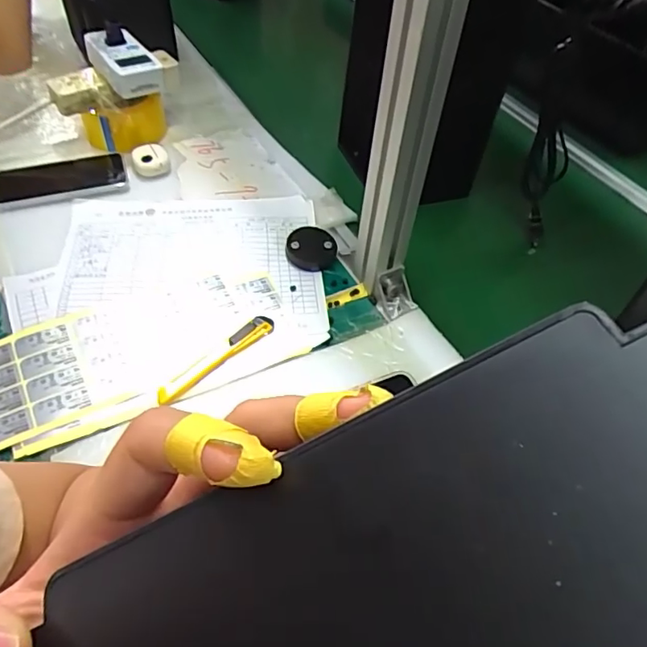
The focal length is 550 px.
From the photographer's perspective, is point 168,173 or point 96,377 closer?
point 96,377

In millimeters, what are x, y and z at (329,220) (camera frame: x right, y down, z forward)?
(8, -133, 712)

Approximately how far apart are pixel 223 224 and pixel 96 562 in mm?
589

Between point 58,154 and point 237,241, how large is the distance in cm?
30.6

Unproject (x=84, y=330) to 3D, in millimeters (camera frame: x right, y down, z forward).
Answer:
(-244, 7, 561)

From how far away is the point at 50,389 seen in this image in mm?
517

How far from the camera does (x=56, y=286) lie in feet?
1.94

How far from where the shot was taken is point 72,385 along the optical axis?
522mm

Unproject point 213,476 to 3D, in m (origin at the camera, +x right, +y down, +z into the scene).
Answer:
(-0.022, 0.031, 0.110)

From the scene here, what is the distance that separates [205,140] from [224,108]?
0.379ft

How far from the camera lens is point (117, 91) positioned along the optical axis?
70.2cm

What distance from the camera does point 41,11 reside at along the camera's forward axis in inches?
42.38

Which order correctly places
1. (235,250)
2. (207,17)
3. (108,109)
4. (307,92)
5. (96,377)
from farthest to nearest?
(307,92)
(207,17)
(108,109)
(235,250)
(96,377)

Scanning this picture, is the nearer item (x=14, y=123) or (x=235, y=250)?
(x=235, y=250)

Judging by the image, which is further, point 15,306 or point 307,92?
point 307,92

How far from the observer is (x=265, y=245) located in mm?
656

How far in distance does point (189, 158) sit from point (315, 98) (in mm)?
833

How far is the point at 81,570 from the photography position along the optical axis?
123 mm

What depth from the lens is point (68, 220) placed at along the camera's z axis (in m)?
0.67

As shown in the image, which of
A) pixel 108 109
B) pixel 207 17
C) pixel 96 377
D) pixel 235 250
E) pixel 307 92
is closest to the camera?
pixel 96 377

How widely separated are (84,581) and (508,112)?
0.76 meters

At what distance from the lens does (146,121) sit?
2.507 feet

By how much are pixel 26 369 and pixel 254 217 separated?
306mm
